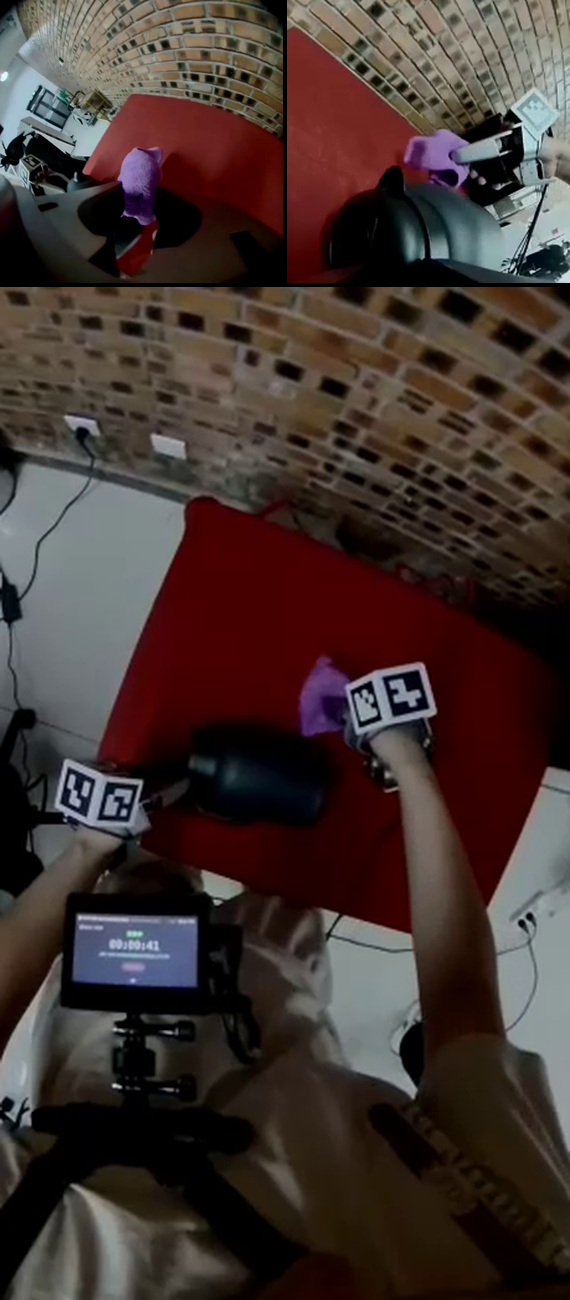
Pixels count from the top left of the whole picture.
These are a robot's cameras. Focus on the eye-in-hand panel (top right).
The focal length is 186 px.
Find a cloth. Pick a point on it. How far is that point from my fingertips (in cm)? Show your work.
Where the fingertips would meet: pixel (415, 247), depth ≈ 11.0 cm
Cloth: pixel (436, 155), depth ≈ 29.9 cm
Forward = object depth − fingertip depth = 29.9 − 11.0 = 18.9 cm
Right of the fingertips ≈ 4.8 cm
Down from the fingertips ≈ -6.2 cm
Distance = √(forward² + right² + down²) = √(18.9² + 4.8² + (-6.2)²) = 20.5 cm
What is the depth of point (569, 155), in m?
0.246
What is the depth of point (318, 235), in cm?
17.0
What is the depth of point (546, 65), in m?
0.697
